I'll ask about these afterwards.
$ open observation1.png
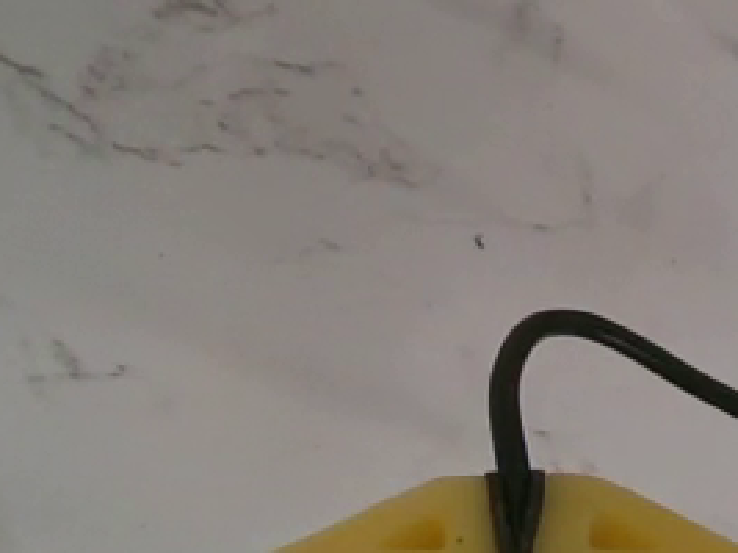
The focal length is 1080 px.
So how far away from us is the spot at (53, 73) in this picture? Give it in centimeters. 17.9
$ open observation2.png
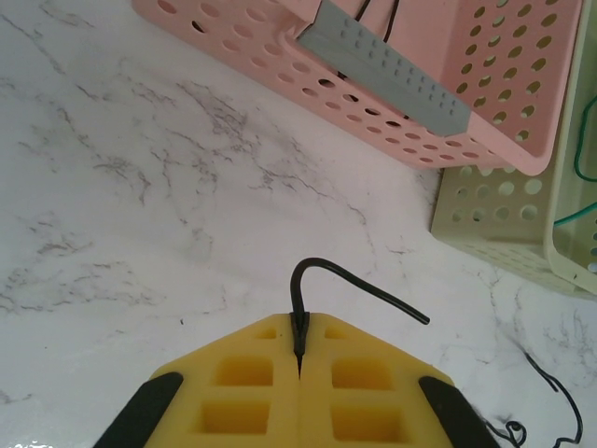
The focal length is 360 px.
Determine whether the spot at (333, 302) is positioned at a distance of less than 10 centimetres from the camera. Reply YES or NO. NO
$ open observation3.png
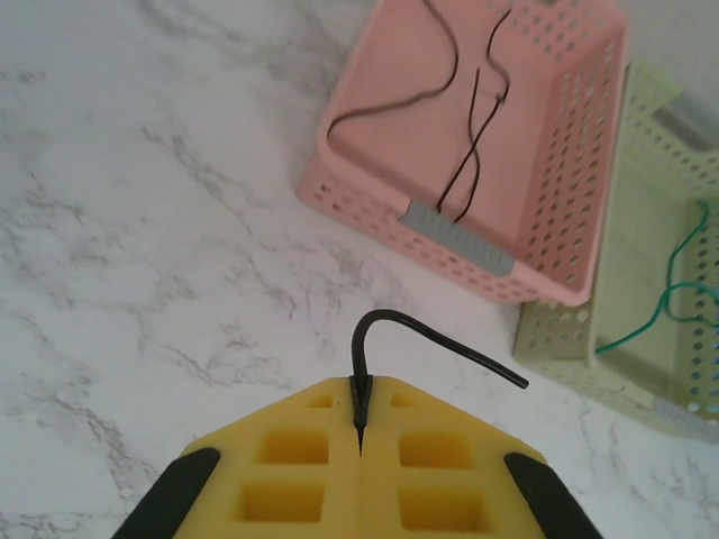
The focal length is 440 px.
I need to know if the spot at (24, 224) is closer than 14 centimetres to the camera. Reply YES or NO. NO
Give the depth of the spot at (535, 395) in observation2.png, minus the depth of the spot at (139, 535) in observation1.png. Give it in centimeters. 13.8
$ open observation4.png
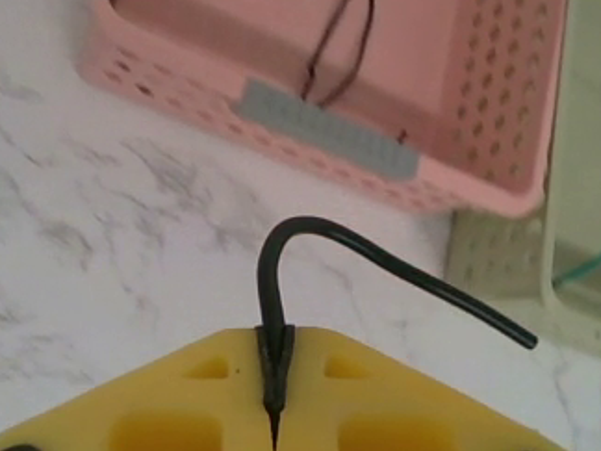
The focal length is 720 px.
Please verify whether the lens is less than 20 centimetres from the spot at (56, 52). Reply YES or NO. NO
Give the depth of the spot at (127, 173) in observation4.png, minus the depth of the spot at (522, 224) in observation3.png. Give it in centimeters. -6.0
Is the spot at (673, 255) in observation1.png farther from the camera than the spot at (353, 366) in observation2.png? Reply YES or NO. YES
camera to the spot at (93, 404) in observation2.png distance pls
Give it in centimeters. 15.8
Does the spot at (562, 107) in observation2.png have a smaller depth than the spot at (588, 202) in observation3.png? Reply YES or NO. YES
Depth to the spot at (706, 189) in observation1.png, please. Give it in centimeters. 20.5
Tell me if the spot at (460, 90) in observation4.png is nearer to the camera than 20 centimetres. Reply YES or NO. NO
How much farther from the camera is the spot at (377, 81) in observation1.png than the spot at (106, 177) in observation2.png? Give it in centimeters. 2.9
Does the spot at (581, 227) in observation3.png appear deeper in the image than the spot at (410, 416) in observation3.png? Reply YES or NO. YES
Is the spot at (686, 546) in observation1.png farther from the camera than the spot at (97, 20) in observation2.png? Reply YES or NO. NO
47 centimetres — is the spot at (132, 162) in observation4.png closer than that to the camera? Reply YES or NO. YES
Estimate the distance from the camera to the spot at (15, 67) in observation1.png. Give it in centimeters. 17.7
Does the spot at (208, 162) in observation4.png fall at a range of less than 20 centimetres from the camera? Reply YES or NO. NO
